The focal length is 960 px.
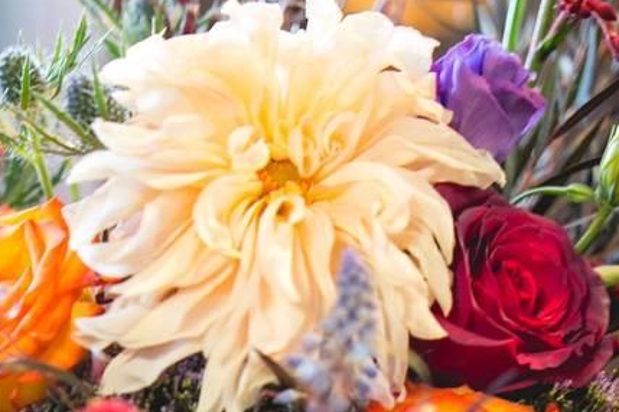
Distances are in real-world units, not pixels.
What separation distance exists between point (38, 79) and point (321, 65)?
0.11 meters

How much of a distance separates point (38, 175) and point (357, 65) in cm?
15

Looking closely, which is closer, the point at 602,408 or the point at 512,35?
the point at 602,408

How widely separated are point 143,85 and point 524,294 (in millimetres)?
145

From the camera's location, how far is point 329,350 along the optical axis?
9.7 inches

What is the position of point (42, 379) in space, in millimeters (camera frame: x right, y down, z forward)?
(-89, 58, 319)

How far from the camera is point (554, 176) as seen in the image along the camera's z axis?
421 mm

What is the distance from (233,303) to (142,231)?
37 mm

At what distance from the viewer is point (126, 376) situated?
1.01 feet

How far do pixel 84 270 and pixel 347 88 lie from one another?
11cm

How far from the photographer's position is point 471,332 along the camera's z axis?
13.0 inches

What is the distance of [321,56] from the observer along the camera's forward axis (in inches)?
12.7

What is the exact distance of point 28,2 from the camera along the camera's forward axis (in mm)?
1491

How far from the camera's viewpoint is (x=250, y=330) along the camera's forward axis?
0.98 ft

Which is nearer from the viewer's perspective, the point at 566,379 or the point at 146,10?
the point at 566,379

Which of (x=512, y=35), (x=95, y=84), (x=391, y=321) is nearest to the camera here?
(x=391, y=321)

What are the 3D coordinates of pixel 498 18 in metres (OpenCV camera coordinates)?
(0.11, -0.11, 0.56)

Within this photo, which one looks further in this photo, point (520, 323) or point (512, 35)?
point (512, 35)

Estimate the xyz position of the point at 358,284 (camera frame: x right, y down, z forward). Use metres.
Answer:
(0.01, 0.02, 0.25)

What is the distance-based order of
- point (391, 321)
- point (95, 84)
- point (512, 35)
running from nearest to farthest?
1. point (391, 321)
2. point (95, 84)
3. point (512, 35)

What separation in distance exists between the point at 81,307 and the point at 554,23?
0.74 feet

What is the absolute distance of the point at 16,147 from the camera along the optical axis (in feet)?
1.15
